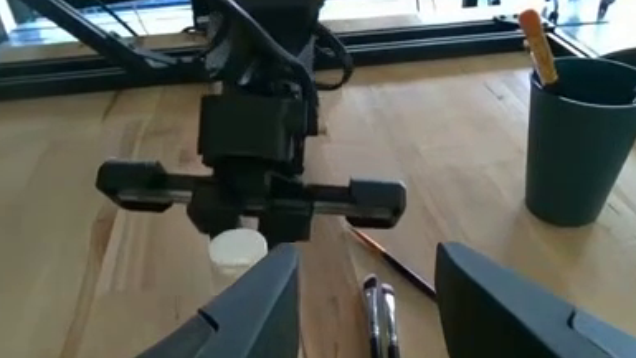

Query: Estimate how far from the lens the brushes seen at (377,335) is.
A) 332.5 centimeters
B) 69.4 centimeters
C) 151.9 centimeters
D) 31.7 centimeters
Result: D
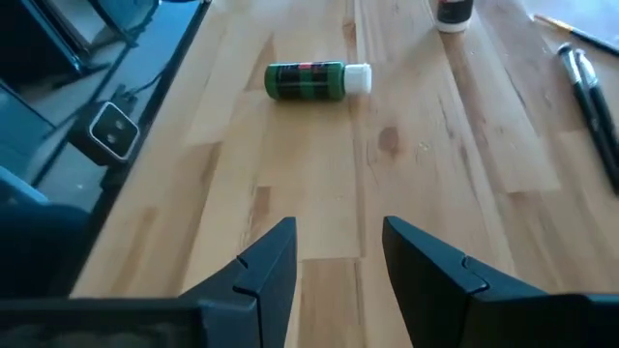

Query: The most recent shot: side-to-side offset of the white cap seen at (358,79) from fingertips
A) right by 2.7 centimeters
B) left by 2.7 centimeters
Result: A
